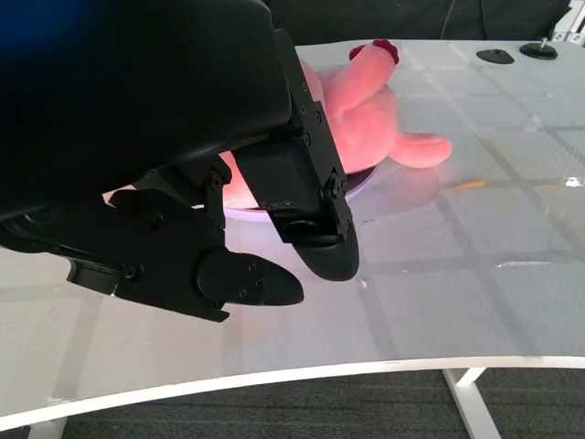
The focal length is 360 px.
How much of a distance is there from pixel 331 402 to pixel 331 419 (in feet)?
0.122

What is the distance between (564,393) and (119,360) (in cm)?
114.9

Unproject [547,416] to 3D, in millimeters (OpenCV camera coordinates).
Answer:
(623, 492, 895)

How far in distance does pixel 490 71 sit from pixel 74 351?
0.605 meters

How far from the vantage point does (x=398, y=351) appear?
0.698 ft

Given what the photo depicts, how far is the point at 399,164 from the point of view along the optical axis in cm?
34.9

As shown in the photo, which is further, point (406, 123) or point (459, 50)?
point (459, 50)

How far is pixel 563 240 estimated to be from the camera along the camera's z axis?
0.286 metres

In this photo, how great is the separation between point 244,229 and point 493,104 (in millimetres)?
372

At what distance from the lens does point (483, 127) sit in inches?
16.19

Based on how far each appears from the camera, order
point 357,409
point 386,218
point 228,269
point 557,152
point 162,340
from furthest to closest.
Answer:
point 357,409 > point 557,152 > point 386,218 > point 162,340 > point 228,269

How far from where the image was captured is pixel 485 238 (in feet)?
0.929

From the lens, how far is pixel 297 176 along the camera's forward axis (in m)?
0.120

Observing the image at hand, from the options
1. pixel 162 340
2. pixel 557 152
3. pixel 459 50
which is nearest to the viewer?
pixel 162 340

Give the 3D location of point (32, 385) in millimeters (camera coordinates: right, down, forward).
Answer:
(-139, 87, 189)

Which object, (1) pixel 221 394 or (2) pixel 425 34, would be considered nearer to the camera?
(1) pixel 221 394

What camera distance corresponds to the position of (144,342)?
0.685 ft

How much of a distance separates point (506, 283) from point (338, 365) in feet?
0.450

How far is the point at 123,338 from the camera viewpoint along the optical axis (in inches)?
8.25

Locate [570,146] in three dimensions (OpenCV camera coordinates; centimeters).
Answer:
(29.7, -7.9, 39.0)

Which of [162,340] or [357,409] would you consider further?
[357,409]

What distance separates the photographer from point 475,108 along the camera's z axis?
445 millimetres

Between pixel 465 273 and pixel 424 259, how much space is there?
29 mm
